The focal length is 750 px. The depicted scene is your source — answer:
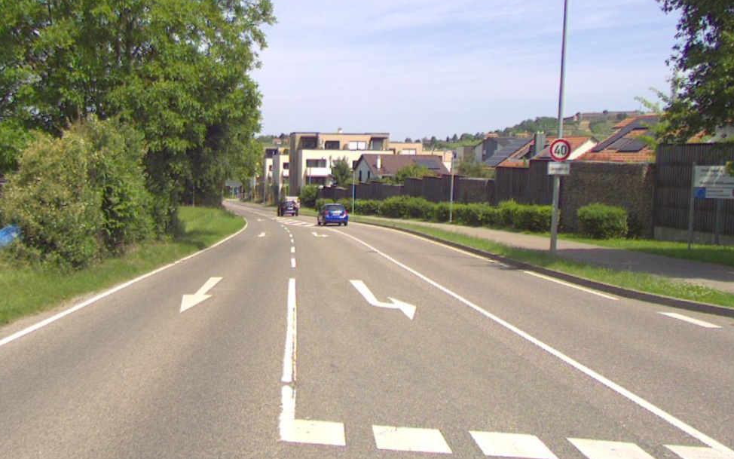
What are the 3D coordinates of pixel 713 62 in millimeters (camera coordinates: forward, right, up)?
(17860, 7263, 3474)

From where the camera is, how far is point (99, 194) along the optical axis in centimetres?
1521

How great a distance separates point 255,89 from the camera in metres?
22.8

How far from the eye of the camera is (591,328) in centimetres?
1021

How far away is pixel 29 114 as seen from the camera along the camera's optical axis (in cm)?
2207

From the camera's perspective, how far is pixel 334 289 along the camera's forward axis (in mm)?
12985

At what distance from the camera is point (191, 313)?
9698 millimetres

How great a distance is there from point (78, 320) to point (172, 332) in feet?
4.85

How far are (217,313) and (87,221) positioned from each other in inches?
193

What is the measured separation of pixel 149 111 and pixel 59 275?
9.56 m

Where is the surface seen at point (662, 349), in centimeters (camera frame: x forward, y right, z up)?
(897, 313, -125)

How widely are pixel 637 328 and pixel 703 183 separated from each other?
15345 millimetres

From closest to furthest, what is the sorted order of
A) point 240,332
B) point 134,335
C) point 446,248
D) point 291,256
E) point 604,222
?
point 134,335 → point 240,332 → point 291,256 → point 446,248 → point 604,222

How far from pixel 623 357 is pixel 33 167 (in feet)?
34.7

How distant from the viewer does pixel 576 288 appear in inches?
615

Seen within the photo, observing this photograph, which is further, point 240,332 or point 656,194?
point 656,194

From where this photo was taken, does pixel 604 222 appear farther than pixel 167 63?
Yes

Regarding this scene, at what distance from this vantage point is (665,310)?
12449 millimetres

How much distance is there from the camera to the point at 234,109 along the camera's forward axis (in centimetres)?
2105

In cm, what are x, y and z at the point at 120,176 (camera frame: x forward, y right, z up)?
(1613, -552, 114)

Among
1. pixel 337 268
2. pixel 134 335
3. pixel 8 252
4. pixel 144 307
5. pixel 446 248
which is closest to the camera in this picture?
pixel 134 335

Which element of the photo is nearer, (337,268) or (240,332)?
(240,332)

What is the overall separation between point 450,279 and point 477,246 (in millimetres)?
10262
